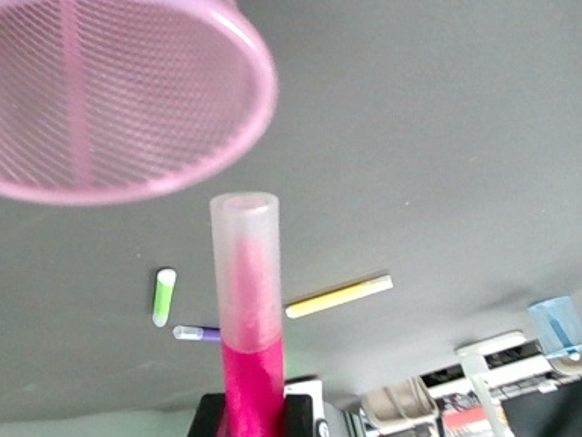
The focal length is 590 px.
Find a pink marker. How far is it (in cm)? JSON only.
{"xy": [245, 216], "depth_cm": 13.5}
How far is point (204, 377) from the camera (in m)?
1.012
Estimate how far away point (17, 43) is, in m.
0.188
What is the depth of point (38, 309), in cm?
52.5
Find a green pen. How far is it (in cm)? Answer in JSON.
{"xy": [167, 277], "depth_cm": 50.4}
